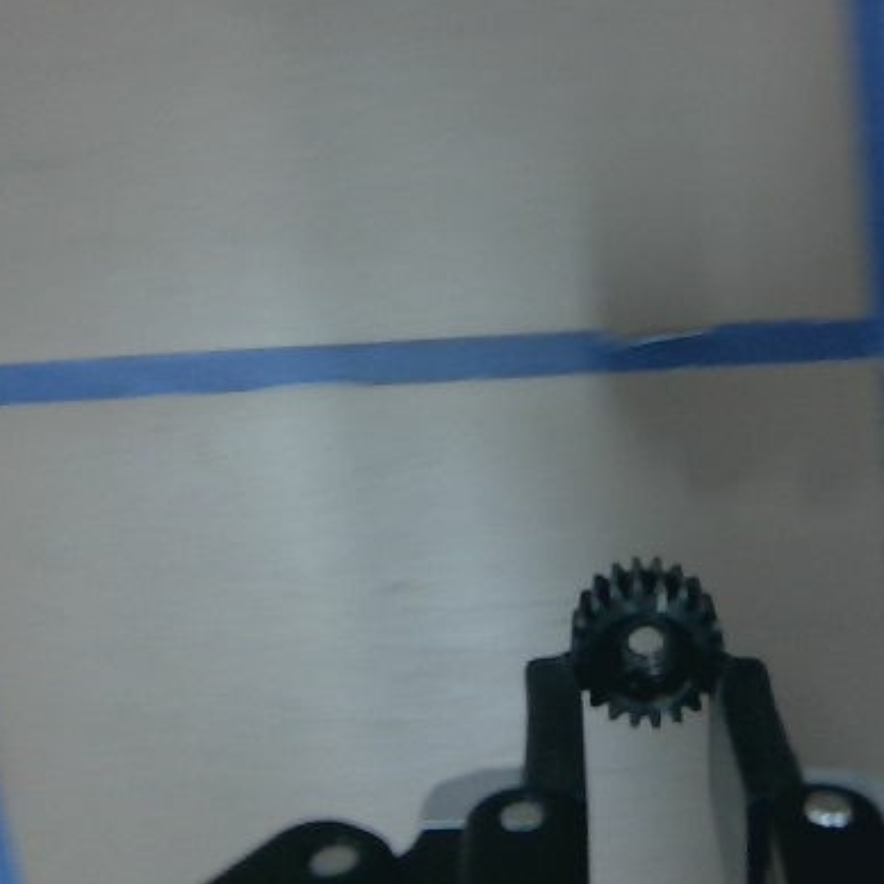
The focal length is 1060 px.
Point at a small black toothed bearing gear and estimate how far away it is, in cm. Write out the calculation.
Pixel: (643, 625)
Edges: (643, 719), (652, 562)
Apparent size = sqrt((652 - 643)**2 + (719 - 562)**2) = 157 px
Physical size ~ 2.3 cm
Depth = focal length * physical size / apparent size = 1060 * 2.3 / 157 = 15.5 cm
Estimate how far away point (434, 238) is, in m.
0.235
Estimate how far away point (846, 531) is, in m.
0.241
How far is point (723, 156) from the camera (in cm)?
22.5
